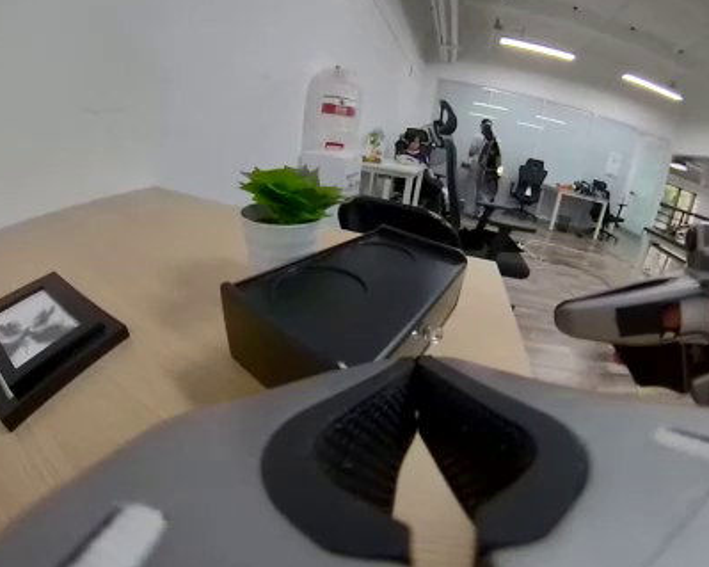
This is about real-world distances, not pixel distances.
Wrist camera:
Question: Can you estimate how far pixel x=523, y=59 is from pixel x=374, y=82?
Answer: 327 cm

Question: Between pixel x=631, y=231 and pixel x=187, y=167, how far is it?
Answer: 584 cm

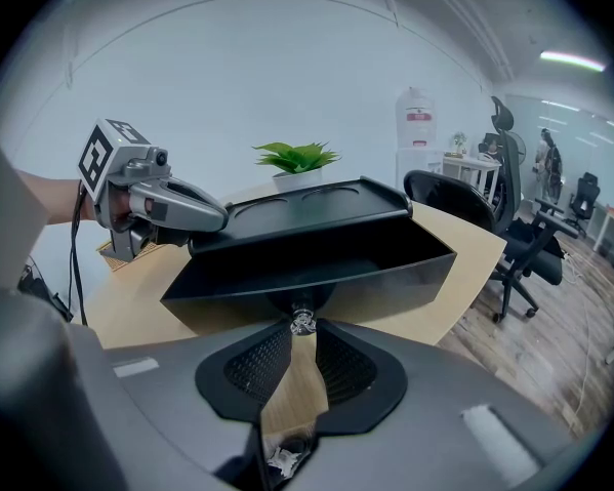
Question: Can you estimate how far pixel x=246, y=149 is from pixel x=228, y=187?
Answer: 25 cm

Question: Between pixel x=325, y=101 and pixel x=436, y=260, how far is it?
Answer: 113 cm

